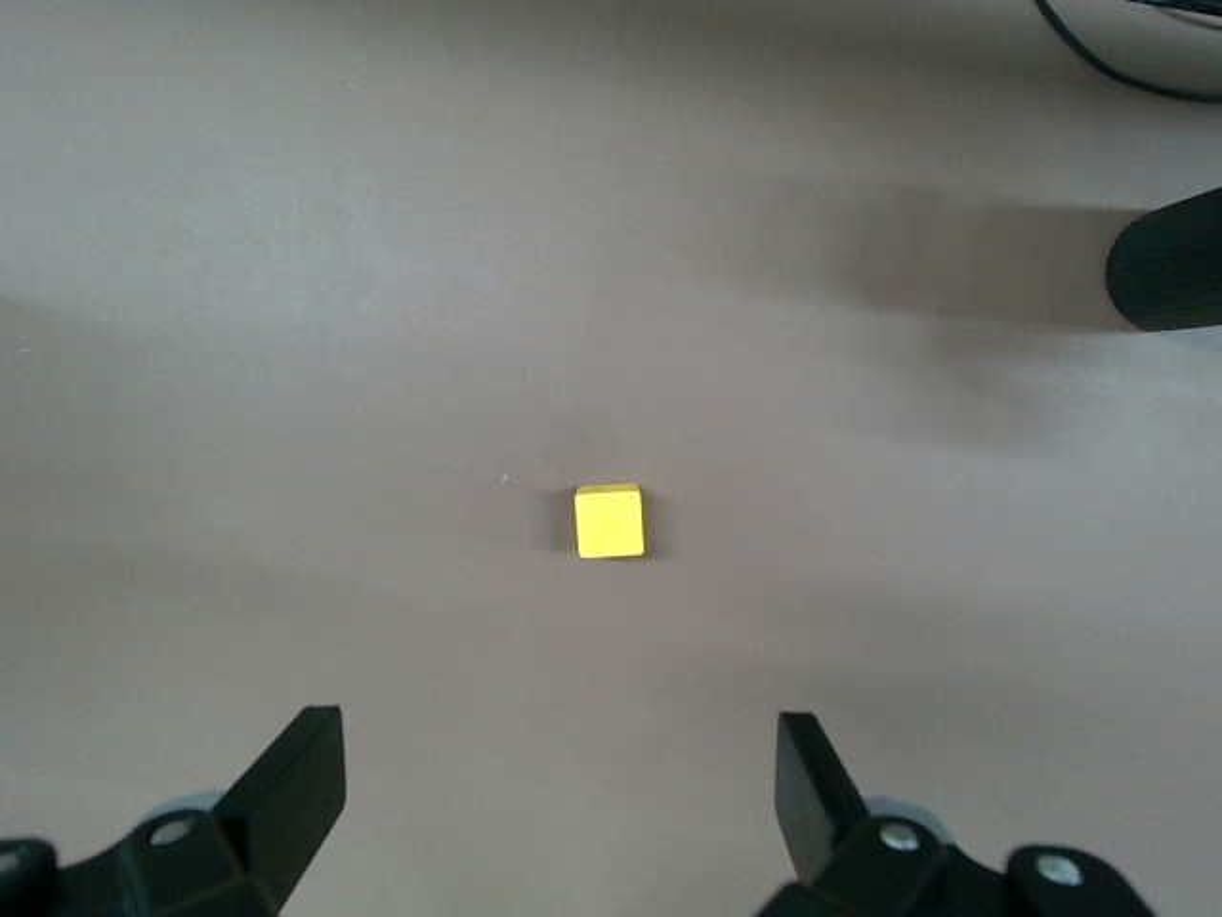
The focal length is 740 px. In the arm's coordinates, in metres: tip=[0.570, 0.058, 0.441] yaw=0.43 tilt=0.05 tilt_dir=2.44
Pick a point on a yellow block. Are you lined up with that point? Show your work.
Yellow block: at (608, 507)
Going straight down, the gripper lands at: (608, 504)
Error right in the image ≈ 0.000 m
Error up in the image ≈ -0.002 m
Image right, in the arm's axes = (cos(yaw), sin(yaw)) = (cos(0.43), sin(0.43)) = (0.909, 0.417)
Image up, in the arm's axes = (-sin(yaw), cos(yaw)) = (-0.417, 0.909)
Move = error right × image right + error up × image up = 0.000 × (0.909, 0.417) + (-0.002) × (-0.417, 0.909) = (0.001, -0.002) m
Goal = tip + move = (0.570, 0.058) + (0.001, -0.002) = (0.571, 0.056) m
Length of the move = √(0.001² + (-0.002)²) = 0.002 m
Lined up (within 0.02 m)? 0.002 < 0.02, so yes
